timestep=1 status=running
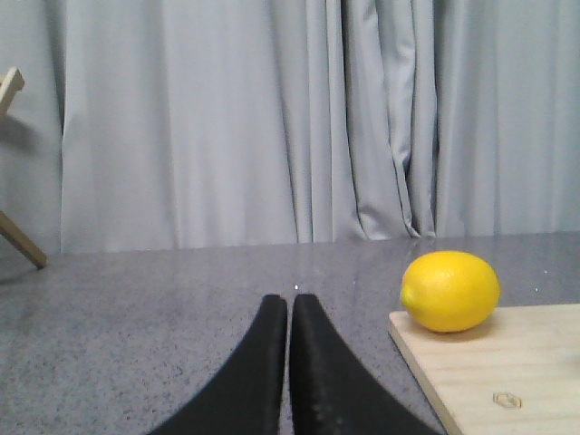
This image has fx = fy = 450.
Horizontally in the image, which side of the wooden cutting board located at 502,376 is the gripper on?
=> left
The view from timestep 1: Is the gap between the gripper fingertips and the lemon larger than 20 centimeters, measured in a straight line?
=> yes
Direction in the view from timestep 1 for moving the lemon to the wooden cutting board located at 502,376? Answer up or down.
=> down
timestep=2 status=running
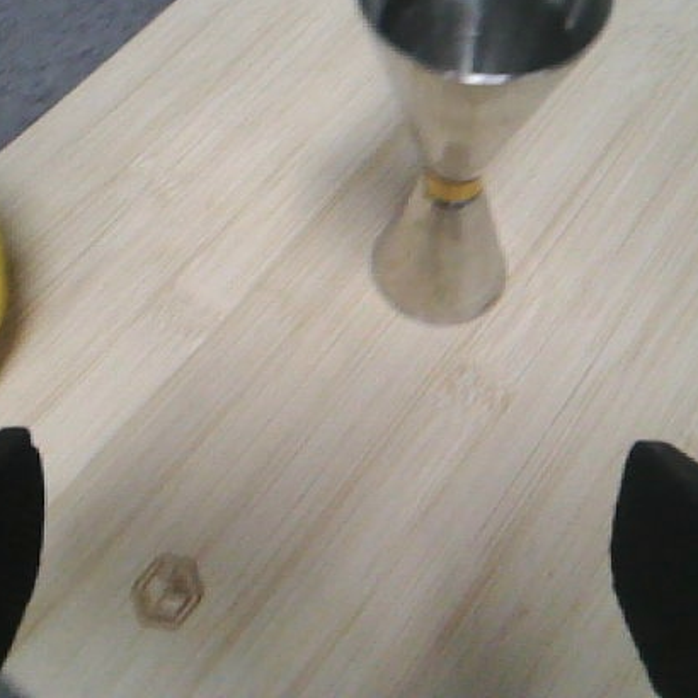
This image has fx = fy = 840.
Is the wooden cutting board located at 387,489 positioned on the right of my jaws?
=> yes
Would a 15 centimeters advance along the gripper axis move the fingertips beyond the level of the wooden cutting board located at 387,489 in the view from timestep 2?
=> yes
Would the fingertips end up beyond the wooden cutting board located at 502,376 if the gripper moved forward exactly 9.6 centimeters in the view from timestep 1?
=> no
